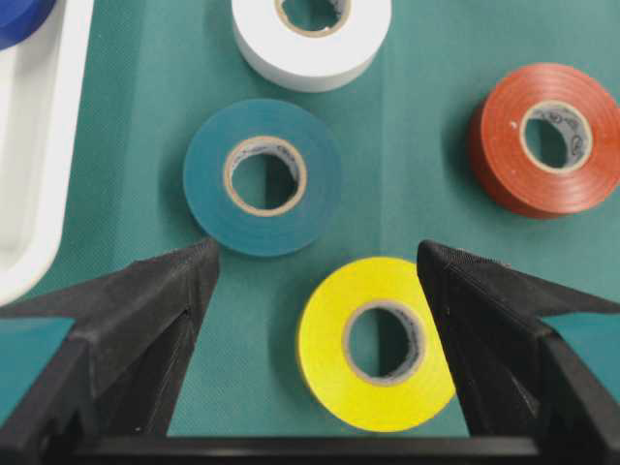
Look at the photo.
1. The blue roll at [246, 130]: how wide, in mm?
Around 69 mm.
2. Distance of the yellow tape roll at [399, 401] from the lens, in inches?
Around 10.3 in.
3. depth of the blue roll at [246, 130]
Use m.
Around 0.277 m.
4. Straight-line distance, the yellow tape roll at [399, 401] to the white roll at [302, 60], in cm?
Around 15.8 cm.
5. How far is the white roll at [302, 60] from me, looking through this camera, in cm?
Around 28.5 cm.
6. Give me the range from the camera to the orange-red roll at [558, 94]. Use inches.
Around 11.7 in.
